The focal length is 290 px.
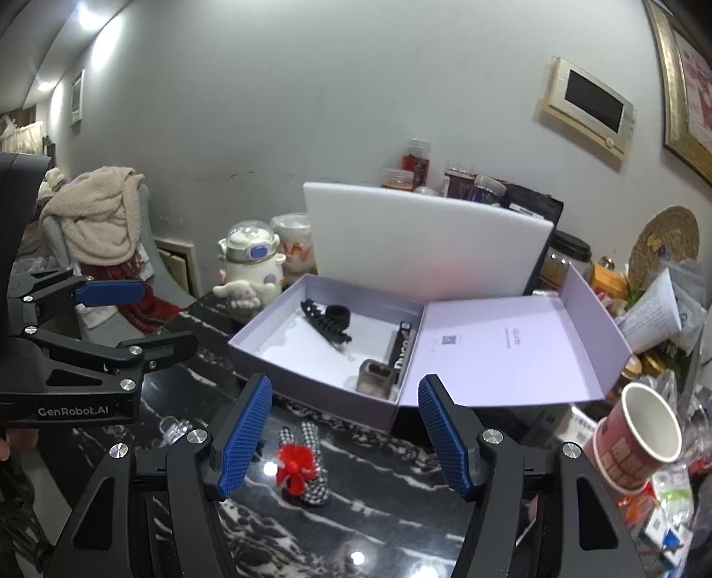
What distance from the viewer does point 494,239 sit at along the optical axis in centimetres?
35.4

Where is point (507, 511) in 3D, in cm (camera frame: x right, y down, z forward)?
(3.6, 5.1, 4.5)

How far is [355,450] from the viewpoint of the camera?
0.285m

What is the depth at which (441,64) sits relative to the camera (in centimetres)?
46.6

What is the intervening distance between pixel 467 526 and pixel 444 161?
0.641 meters

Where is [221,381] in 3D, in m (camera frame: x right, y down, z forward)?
(-0.182, 0.124, 0.346)

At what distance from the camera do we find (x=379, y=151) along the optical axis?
0.611m

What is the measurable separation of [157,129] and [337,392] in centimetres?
115.2

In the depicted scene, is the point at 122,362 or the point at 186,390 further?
the point at 186,390

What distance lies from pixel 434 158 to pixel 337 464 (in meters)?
0.598

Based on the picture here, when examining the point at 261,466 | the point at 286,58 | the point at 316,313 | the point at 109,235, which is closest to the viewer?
the point at 261,466

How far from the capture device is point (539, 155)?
1.582 feet

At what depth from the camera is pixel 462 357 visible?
31.4 centimetres

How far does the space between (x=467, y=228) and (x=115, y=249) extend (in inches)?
38.90

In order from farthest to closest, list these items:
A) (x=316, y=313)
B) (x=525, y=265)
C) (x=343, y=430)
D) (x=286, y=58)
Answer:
(x=286, y=58) → (x=316, y=313) → (x=525, y=265) → (x=343, y=430)

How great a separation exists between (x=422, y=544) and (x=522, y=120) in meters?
0.724

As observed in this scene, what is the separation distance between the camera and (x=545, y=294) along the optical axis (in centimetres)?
39.4

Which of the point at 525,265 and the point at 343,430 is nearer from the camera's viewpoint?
the point at 343,430

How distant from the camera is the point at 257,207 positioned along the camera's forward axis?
790 millimetres

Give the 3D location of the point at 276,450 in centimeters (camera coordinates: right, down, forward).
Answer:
(-8.6, 17.6, 27.2)

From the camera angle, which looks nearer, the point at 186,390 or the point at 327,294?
the point at 186,390

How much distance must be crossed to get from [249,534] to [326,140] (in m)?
0.750

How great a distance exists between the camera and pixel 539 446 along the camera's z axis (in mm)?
243
